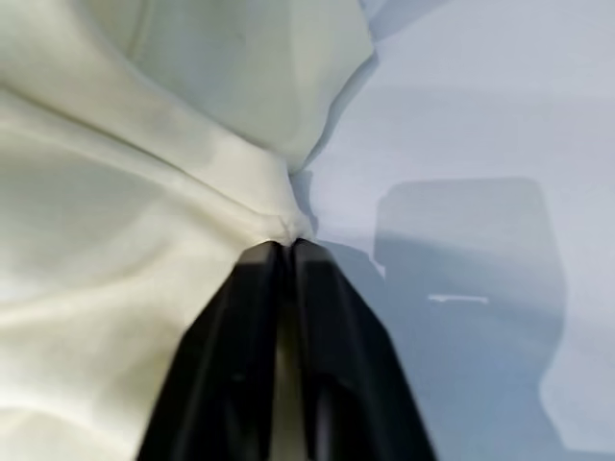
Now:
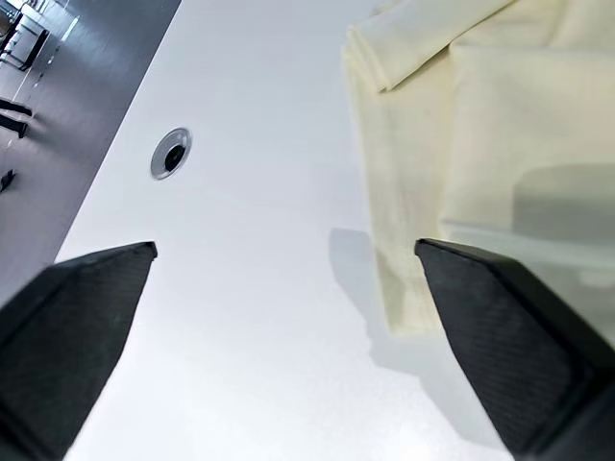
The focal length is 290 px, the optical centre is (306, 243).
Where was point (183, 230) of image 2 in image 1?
out of view
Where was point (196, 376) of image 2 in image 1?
out of view
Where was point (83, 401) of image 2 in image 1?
on the gripper
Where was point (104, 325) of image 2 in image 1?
on the gripper
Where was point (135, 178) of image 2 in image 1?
out of view
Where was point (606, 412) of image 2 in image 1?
on the gripper
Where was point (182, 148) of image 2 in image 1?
out of view
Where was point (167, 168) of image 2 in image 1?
out of view
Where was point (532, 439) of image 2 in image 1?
on the gripper
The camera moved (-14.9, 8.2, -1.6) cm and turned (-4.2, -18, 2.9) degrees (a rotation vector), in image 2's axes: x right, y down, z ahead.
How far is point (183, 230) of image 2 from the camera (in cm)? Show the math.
In image 1: out of view, so can't triangulate
Depth by eye ≈ 27.2 cm
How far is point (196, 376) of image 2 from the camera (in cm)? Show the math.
In image 1: out of view, so can't triangulate
Depth by eye ≈ 20.8 cm
